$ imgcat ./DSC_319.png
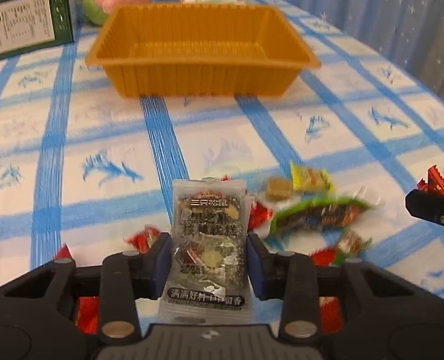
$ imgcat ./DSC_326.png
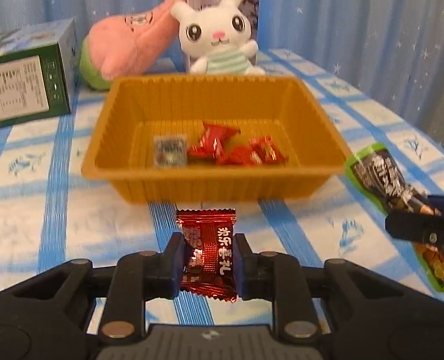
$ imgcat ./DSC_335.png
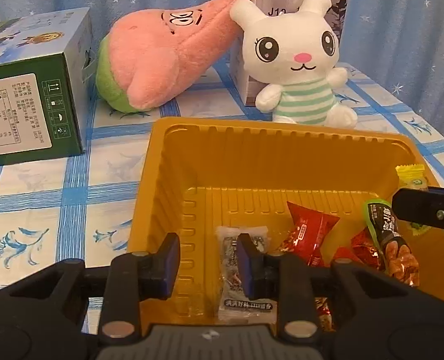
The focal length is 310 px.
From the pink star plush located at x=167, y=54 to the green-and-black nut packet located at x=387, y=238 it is 12.3 inches.
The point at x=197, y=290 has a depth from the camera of 9.2 inches.
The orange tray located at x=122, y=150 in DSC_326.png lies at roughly 14.1 inches from the camera.
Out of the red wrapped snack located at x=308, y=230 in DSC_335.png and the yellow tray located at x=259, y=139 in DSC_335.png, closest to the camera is the red wrapped snack.
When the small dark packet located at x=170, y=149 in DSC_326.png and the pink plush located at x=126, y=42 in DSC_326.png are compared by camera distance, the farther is the pink plush.
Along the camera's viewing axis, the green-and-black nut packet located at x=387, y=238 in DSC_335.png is 9.6 inches out.
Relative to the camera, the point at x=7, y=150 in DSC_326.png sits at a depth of 15.1 inches.
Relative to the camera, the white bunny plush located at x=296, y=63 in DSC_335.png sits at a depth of 12.9 inches.
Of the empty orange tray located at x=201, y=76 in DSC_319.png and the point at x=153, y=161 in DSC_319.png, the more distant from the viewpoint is the empty orange tray located at x=201, y=76 in DSC_319.png.
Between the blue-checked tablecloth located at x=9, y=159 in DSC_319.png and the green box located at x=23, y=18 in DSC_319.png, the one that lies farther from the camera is the green box.
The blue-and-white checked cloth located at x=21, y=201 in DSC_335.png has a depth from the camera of 11.0 inches.
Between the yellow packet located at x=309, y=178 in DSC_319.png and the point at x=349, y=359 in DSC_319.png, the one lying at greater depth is the yellow packet located at x=309, y=178 in DSC_319.png.
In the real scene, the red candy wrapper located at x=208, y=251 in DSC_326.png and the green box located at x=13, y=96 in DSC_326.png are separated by 17.7 inches, point to point.
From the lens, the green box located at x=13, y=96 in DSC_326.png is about 16.1 inches away.
